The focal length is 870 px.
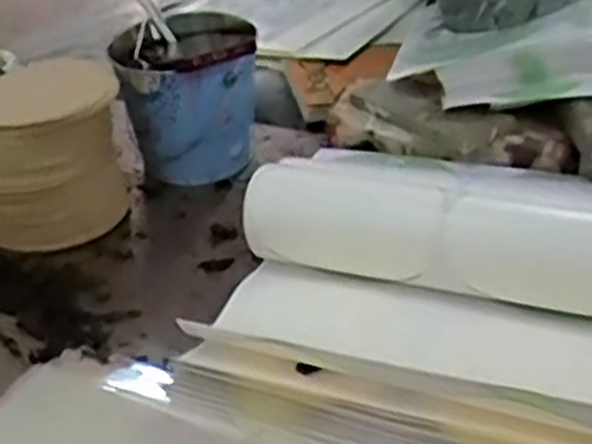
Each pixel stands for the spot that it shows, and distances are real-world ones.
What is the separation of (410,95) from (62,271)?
37.5 centimetres

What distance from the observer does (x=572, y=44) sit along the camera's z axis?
2.715 ft

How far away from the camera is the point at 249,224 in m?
0.717

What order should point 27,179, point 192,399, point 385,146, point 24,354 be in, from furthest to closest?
point 385,146 → point 27,179 → point 24,354 → point 192,399

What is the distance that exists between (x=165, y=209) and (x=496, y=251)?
35.4 cm

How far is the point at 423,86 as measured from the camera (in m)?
0.858

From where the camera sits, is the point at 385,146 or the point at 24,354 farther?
the point at 385,146

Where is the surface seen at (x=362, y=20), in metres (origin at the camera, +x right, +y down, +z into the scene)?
(0.092, -0.278, 1.200)

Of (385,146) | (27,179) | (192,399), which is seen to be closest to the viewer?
(192,399)

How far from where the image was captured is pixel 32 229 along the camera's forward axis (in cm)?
81.4

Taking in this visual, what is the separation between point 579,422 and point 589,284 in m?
0.125

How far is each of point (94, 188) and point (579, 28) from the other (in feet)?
1.561

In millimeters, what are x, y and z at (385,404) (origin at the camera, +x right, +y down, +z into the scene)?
(59, 120, 574)

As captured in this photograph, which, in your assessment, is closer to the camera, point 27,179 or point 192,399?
point 192,399

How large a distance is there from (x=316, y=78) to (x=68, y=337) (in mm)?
489

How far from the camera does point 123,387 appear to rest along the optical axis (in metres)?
0.643

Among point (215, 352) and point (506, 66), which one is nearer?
point (215, 352)

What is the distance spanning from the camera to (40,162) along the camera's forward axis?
0.757m

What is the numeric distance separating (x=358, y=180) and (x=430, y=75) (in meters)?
0.203

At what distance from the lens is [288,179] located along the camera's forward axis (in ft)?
2.335

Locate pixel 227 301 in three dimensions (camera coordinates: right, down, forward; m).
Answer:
(-0.059, 0.068, 0.742)

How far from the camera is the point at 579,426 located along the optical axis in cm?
54.9

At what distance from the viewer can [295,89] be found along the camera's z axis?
1051 millimetres
